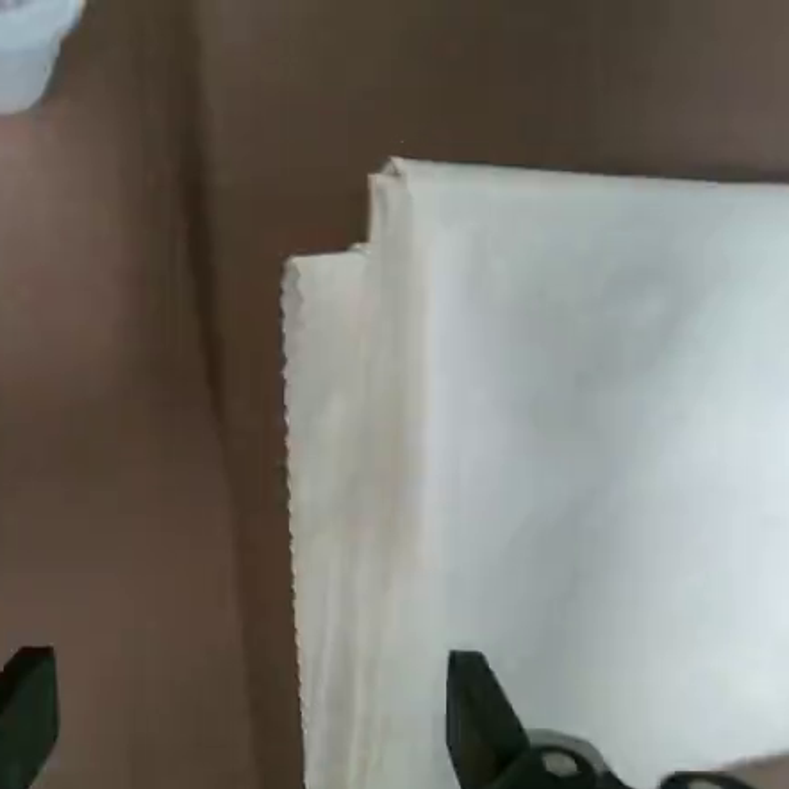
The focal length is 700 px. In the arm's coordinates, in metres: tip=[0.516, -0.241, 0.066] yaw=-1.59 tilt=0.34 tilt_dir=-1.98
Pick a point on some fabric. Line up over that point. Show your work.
Fabric: at (572, 391)
Where the gripper would land: (202, 548)
Gap right in the picture: about 0.125 m
Gap up in the picture: about 0.044 m
Picture right, in the arm's axes = (cos(yaw), sin(yaw)) = (cos(-1.59), sin(-1.59)) = (-0.019, -1.000)
Picture up, in the arm's axes = (-sin(yaw), cos(yaw)) = (1.000, -0.019)
Move = gap right * picture right + gap up * picture up = 0.125 * (-0.019, -1.000) + 0.044 * (1.000, -0.019) = (0.042, -0.126) m
Target = tip + move = (0.516, -0.241) + (0.042, -0.126) = (0.558, -0.367) m
Length of the move = sqrt(0.042^2 + (-0.126)^2) = 0.133 m
Lined up to begin with (within 0.02 m)? 0.133 >= 0.02, so no
